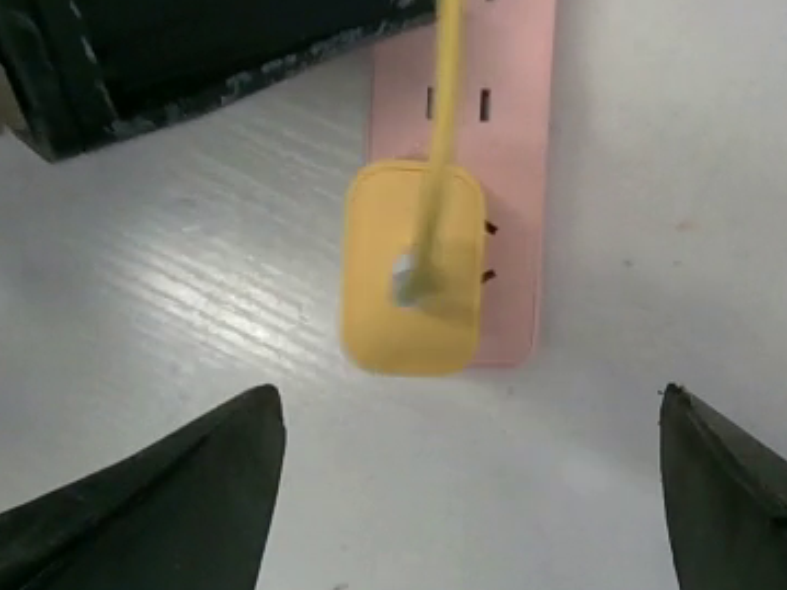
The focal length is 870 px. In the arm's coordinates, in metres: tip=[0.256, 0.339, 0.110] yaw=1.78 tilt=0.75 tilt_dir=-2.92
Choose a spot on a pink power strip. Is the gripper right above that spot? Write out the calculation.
Pink power strip: pixel (522, 1)
Spot straight below the gripper: (474, 377)
Error right in the picture ≈ 0.009 m
Error up in the picture ≈ 0.081 m
Picture right, in the arm's axes = (cos(yaw), sin(yaw)) = (cos(1.78), sin(1.78)) = (-0.208, 0.978)
Picture up, in the arm's axes = (-sin(yaw), cos(yaw)) = (-0.978, -0.208)
Move = error right × picture right + error up × picture up = 0.009 × (-0.208, 0.978) + 0.081 × (-0.978, -0.208) = (-0.081, -0.008) m
Goal = tip + move = (0.256, 0.339) + (-0.081, -0.008) = (0.175, 0.331) m
Distance to move = √((-0.081)² + (-0.008)²) = 0.081 m
Lined up (within 0.02 m)? 0.081 ≥ 0.02, so no
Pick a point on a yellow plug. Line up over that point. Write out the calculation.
Yellow plug: pixel (417, 270)
Spot straight below the gripper: (474, 377)
Error right in the picture ≈ -0.011 m
Error up in the picture ≈ 0.022 m
Picture right, in the arm's axes = (cos(yaw), sin(yaw)) = (cos(1.78), sin(1.78)) = (-0.208, 0.978)
Picture up, in the arm's axes = (-sin(yaw), cos(yaw)) = (-0.978, -0.208)
Move = error right × picture right + error up × picture up = -0.011 × (-0.208, 0.978) + 0.022 × (-0.978, -0.208) = (-0.019, -0.015) m
Goal = tip + move = (0.256, 0.339) + (-0.019, -0.015) = (0.237, 0.324) m
Distance to move = √((-0.019)² + (-0.015)²) = 0.024 m
Lined up before the move (within 0.02 m)? 0.024 ≥ 0.02, so no
